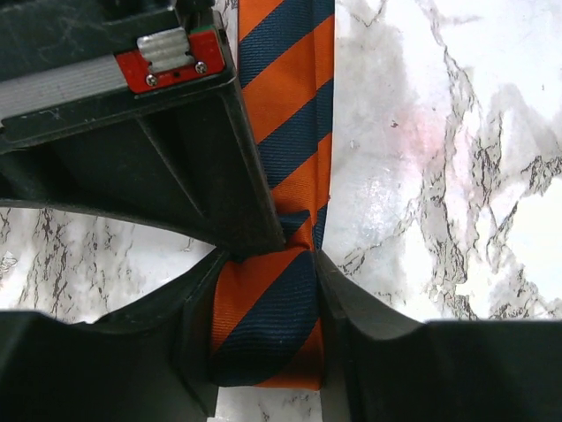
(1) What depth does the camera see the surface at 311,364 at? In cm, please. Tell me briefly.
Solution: Around 11.1 centimetres.
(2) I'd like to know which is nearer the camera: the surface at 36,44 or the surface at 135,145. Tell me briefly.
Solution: I'd say the surface at 36,44.
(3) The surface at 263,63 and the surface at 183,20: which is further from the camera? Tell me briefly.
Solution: The surface at 263,63 is further.
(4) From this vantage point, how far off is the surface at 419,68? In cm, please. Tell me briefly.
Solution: Roughly 16.7 centimetres.
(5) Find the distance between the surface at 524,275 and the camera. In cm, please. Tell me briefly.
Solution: The surface at 524,275 sits about 15.4 centimetres away.
